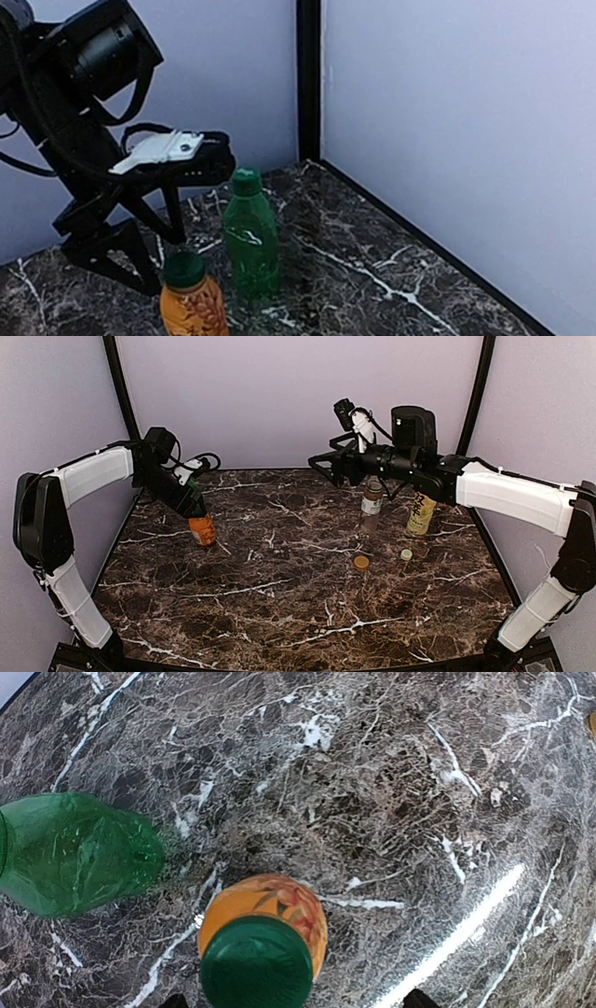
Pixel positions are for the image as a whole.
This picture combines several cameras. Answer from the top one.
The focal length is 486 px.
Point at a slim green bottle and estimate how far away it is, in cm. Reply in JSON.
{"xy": [252, 244], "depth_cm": 51.5}
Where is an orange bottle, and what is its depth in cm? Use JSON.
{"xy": [196, 320], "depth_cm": 44.6}
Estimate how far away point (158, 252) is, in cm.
62.7
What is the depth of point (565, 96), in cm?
43.5
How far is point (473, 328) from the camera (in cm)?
52.9
